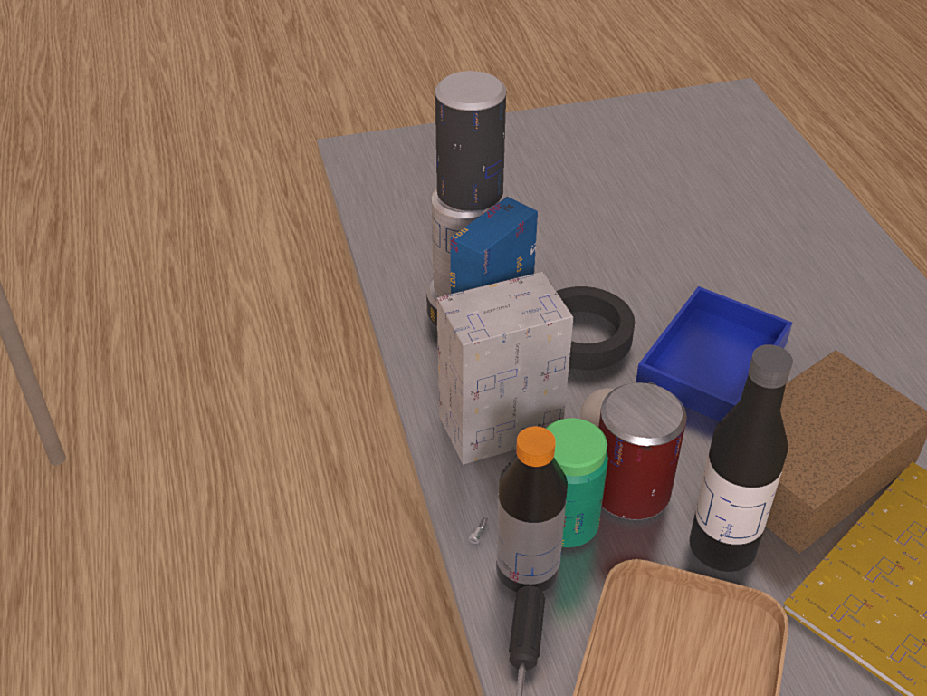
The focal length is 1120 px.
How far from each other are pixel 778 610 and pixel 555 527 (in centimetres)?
20.2

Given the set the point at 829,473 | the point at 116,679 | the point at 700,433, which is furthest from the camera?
the point at 116,679

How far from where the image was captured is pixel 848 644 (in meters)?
0.916

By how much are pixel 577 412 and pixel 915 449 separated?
31.9cm

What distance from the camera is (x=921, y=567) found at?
0.971 m

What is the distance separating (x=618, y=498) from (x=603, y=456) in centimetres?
8.7

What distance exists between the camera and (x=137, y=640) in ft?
5.596

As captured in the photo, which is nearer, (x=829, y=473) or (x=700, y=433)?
(x=829, y=473)

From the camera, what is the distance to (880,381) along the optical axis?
1.059m

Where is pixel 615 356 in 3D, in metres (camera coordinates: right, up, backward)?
(0.157, -0.009, -1.159)

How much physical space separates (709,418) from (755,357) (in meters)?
0.278

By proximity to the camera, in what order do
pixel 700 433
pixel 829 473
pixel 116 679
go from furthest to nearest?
1. pixel 116 679
2. pixel 700 433
3. pixel 829 473

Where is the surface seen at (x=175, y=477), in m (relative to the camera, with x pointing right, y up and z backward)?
(-0.500, -0.224, -1.939)

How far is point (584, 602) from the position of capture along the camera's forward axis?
37.65 inches

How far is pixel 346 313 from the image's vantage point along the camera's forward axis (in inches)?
88.50

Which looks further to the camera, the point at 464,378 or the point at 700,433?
the point at 700,433

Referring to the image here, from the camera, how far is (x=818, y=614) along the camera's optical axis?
93.6 centimetres

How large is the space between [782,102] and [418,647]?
5.861ft

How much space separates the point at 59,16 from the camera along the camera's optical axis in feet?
10.349

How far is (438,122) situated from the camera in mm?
1043

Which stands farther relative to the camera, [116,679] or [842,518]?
[116,679]

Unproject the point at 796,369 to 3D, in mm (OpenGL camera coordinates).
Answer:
(346, -22, -1162)

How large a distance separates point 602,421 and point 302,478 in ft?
3.480
